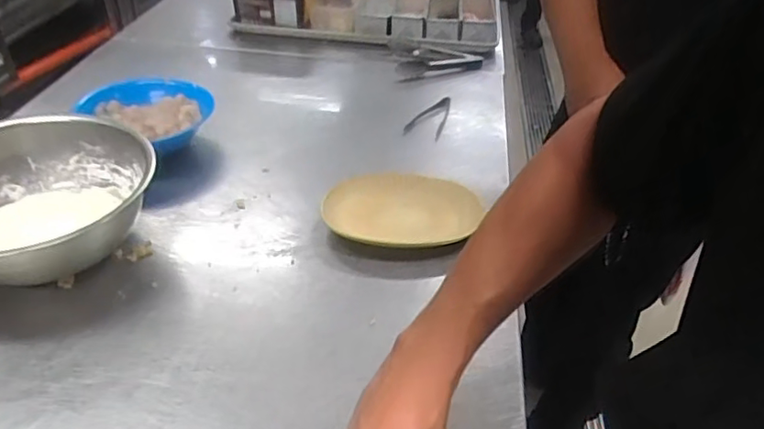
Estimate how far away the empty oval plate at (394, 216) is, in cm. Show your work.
Endpoints: (321, 206), (483, 216)
Physical span ~ 24.2 cm
Span in pixels = sqrt((483 - 321)**2 + (216 - 206)**2) = 162 px
Focal length ~ 590 px
Distance = focal length * physical span / span in pixels = 590 * 24.2 / 162 = 88.1 cm
